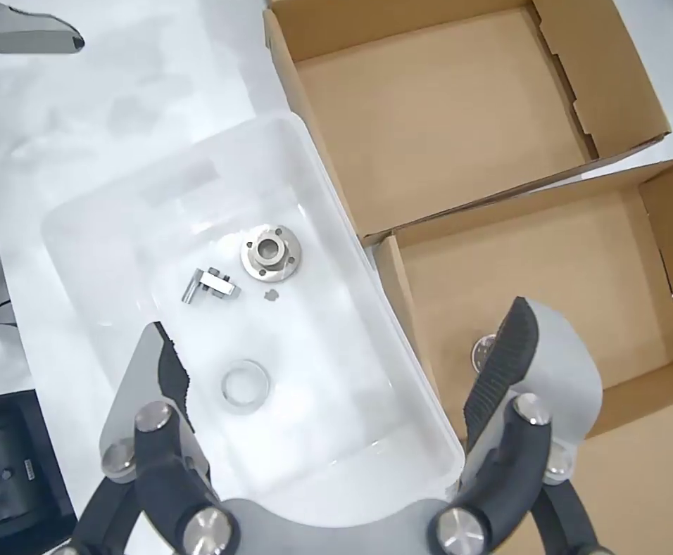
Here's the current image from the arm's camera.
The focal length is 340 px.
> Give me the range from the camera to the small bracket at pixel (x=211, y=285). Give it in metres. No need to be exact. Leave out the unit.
0.32
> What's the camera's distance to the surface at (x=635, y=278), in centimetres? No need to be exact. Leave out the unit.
35
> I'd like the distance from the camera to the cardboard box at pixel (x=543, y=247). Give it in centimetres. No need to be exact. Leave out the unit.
35
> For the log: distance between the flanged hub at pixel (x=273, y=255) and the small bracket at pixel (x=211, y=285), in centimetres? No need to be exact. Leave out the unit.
6
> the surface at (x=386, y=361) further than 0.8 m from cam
no
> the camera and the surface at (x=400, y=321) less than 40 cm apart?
yes
